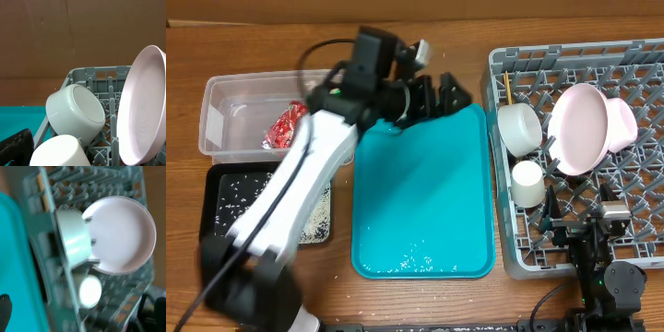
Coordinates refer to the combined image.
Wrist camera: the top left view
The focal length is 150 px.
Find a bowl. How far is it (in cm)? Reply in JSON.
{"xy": [77, 110], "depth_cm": 23.0}
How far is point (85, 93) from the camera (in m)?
0.282
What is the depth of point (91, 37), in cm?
55.9
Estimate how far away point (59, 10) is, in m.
0.522
